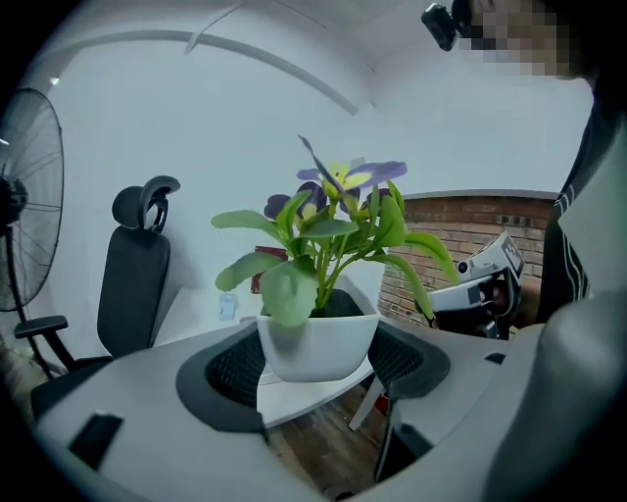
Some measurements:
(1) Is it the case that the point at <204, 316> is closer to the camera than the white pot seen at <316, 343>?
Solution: Nope.
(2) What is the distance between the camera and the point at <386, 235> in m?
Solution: 0.076 m.
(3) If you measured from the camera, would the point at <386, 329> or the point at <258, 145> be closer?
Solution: The point at <386, 329>.
